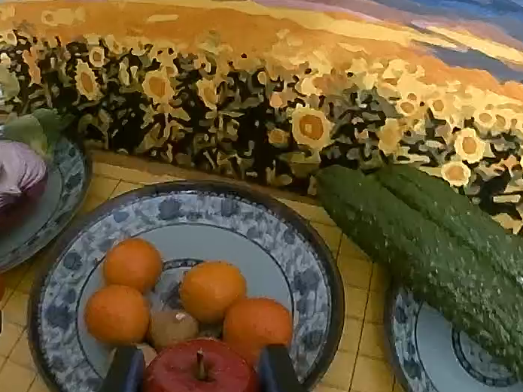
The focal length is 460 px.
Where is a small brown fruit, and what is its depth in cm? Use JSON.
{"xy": [173, 329], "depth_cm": 23.1}
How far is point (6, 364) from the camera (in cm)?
24.7
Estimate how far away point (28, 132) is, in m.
0.322
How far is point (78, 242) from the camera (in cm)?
28.6
